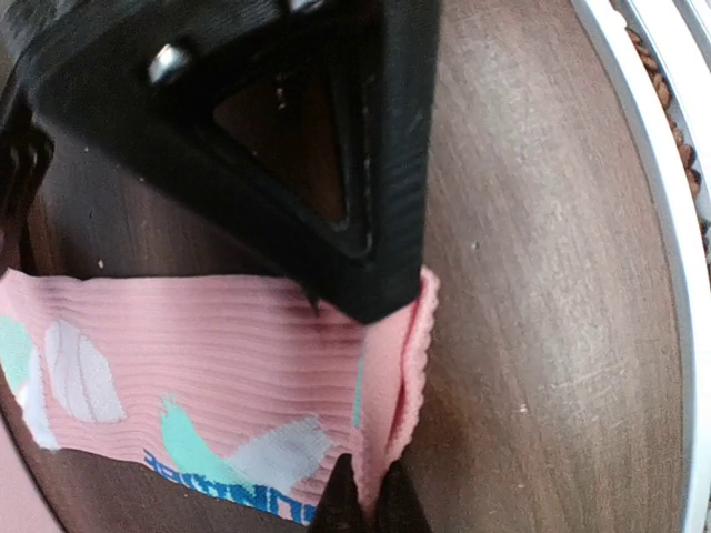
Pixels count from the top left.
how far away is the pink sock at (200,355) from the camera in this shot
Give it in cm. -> 11.4 centimeters
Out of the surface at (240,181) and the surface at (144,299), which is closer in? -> the surface at (240,181)
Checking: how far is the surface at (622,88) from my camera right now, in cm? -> 8.7 centimeters
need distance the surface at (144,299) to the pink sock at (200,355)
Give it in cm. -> 3.2 centimeters
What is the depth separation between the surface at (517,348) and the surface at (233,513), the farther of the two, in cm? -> 2.5 centimeters
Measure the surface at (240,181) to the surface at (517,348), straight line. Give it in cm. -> 8.5 centimeters
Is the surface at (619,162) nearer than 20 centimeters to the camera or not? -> yep
